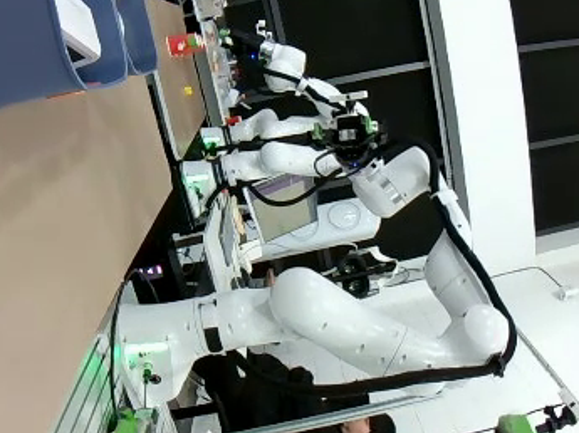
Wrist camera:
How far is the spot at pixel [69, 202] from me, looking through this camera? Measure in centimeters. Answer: It's about 59.6 centimeters away.
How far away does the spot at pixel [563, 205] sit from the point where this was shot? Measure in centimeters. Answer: 385.9 centimeters, roughly.
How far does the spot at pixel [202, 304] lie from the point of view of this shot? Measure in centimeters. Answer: I'd say 110.3 centimeters.
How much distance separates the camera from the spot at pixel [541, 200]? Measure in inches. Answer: Its depth is about 151.7 inches.
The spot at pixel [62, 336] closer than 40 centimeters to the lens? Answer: No
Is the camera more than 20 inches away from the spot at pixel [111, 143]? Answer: Yes
